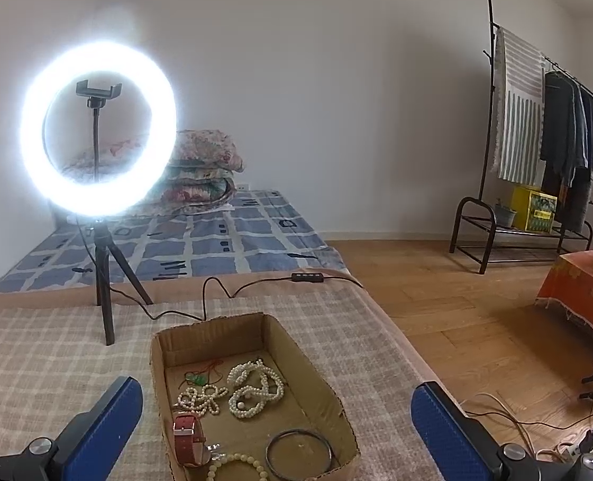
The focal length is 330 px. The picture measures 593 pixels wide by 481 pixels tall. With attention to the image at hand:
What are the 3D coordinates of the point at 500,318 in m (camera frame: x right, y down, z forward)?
(0.906, 0.311, 1.204)

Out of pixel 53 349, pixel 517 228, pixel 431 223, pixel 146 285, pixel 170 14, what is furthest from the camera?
pixel 431 223

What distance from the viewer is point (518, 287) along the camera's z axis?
4.989 ft

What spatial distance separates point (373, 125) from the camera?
178.8 centimetres

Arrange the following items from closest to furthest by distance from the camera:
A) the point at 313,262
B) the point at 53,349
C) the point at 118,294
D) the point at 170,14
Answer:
the point at 53,349 < the point at 118,294 < the point at 313,262 < the point at 170,14

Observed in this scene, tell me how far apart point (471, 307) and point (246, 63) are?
161.1 cm

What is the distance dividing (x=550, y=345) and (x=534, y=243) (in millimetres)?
1568

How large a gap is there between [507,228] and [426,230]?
22.55 inches

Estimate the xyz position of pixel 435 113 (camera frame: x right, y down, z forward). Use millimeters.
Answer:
(884, -829, 1832)

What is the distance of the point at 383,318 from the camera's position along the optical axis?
588 mm

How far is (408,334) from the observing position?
1.09 metres

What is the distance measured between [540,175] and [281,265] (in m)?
1.97

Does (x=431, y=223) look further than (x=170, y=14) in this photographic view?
Yes

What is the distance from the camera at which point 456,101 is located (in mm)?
1831

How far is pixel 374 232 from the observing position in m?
2.03

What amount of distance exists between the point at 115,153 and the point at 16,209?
1.395 feet

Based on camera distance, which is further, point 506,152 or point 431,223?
point 431,223

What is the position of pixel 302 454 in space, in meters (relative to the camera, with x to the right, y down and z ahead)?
(0.010, 0.222, 0.288)

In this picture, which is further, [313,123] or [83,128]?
[313,123]

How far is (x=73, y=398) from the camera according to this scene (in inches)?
12.63

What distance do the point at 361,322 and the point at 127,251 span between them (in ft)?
2.23

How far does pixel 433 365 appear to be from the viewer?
0.92 meters

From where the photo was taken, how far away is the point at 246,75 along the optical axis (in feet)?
5.07
